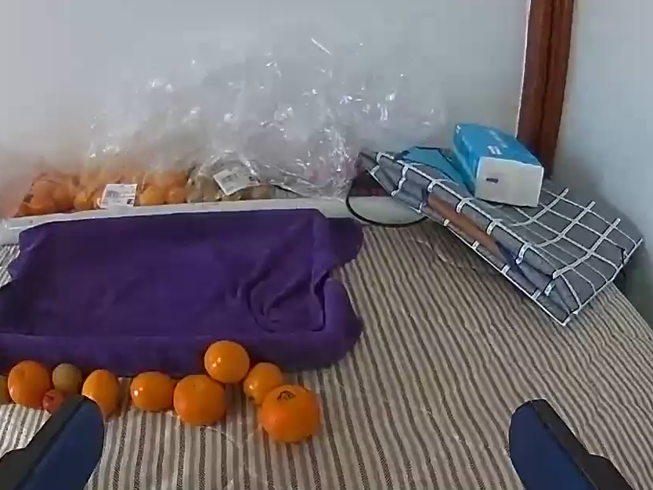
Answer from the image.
Camera-relative depth: does the orange near (289, 413) move closer or farther to get to the blue-white box near (502, 173)?
Farther
The purple towel near (128, 297) is the destination. Which way should the blue-white box near (502, 173) be pushed: left or right?
Left
Imagine sliding the orange near (289, 413) to where the purple towel near (128, 297) is: how far left/right, up/down and forward/back does it go, by the camera's axes? In inches, please.
Left: 6.6 inches / up: 2.7 inches / forward: 5.7 inches
Considering only width, is the orange near (289, 413) too wide to pass between fingers opened to 0.76 inches? Reply YES or NO.
YES
Tell me whether the blue-white box near (502, 173) needs to go down or up in the image to reach the purple towel near (128, 297).
Down
